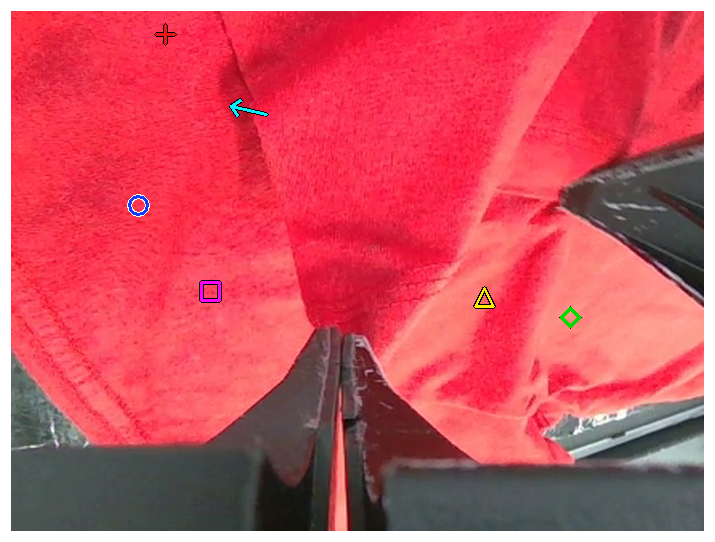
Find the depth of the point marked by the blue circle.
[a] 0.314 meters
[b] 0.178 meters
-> [b]
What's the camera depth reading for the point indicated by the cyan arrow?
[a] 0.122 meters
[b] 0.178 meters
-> [b]
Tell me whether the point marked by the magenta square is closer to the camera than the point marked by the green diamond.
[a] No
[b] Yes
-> [b]
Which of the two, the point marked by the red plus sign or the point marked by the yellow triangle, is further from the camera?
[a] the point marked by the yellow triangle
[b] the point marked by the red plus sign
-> [a]
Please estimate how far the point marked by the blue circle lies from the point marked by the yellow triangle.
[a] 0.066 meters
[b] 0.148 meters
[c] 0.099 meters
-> [b]
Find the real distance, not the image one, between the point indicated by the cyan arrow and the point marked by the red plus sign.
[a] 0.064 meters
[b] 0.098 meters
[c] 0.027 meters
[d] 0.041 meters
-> [c]
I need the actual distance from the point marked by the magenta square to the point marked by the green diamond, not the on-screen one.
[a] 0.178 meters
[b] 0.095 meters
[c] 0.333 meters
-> [a]
